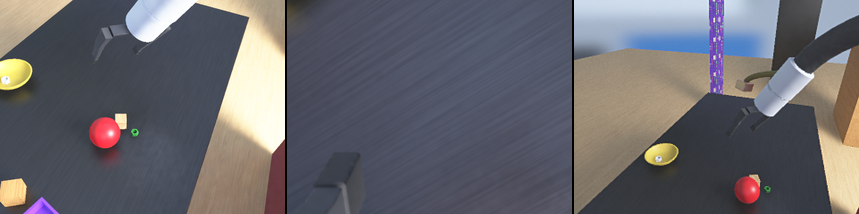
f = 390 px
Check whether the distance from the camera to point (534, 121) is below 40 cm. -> yes
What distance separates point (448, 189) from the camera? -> 21.0 cm
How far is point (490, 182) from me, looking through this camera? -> 20.3 cm
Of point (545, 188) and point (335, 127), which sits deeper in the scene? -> point (335, 127)
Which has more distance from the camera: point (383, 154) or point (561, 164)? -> point (383, 154)
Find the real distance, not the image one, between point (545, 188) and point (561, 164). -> 1.4 cm
